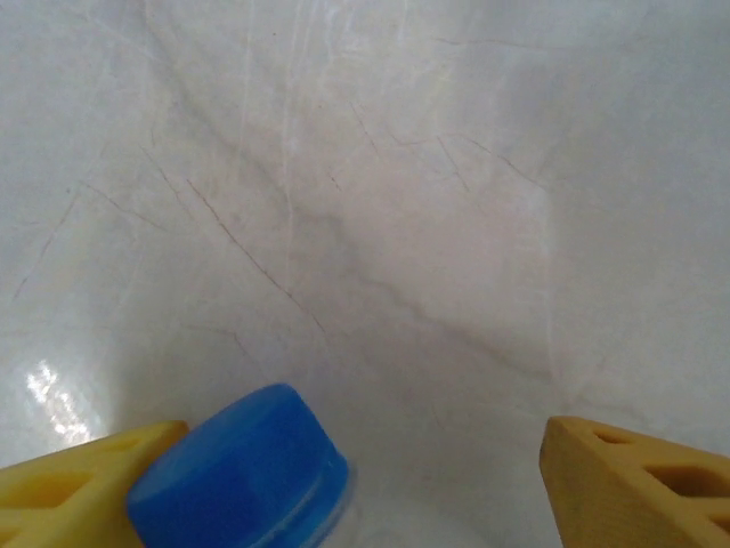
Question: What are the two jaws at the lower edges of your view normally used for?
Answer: They are used for gripping and holding objects.

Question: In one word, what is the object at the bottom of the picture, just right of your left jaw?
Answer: Cap

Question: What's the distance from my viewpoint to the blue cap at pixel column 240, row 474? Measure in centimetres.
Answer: 6.8 cm

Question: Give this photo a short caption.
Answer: Blue cap beside a yellow gripper jaw

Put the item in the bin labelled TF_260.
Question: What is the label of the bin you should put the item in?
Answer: The bin is labelled TF_260.

